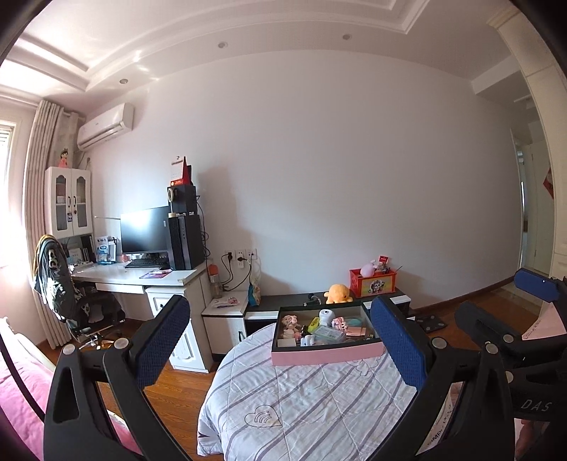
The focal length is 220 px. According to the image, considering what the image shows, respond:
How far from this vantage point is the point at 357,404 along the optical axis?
0.309 metres

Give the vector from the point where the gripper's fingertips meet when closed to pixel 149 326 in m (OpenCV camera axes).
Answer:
(-0.056, 0.006, -0.054)

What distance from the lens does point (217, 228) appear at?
1.700 metres

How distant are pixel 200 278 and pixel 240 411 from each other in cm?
121.2

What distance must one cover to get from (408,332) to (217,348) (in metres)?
1.631

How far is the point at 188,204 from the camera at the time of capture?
1447 mm

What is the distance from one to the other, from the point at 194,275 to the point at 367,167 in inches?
60.76

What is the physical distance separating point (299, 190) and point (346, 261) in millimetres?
674

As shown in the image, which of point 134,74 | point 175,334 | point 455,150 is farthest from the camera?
point 455,150

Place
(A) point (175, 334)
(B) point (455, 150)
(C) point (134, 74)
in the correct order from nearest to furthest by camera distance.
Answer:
(A) point (175, 334) < (C) point (134, 74) < (B) point (455, 150)

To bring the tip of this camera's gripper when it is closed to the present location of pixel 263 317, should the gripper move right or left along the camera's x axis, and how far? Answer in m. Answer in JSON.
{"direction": "left", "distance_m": 0.094}

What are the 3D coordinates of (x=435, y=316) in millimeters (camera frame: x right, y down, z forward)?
(1499, 796, 1564)

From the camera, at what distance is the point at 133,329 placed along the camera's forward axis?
171.5 centimetres

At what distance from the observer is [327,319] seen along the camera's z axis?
0.617 m

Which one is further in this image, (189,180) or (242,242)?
(242,242)

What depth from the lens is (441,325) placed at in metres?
1.407

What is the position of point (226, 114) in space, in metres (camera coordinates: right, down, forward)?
(-0.441, -1.013, 1.626)

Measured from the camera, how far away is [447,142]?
1.558 m

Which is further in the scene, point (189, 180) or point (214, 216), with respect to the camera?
point (214, 216)

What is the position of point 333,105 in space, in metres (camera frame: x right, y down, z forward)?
(0.476, -1.082, 1.589)

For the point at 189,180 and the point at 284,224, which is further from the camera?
the point at 284,224

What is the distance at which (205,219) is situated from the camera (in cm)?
169.8

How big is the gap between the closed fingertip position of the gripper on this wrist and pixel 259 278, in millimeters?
1630

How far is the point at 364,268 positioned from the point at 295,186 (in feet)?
2.703

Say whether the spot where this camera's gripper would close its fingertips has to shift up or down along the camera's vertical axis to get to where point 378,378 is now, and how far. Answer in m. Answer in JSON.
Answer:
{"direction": "down", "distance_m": 0.289}

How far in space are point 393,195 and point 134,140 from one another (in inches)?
96.80

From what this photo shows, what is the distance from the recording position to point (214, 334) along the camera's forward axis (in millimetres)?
1383
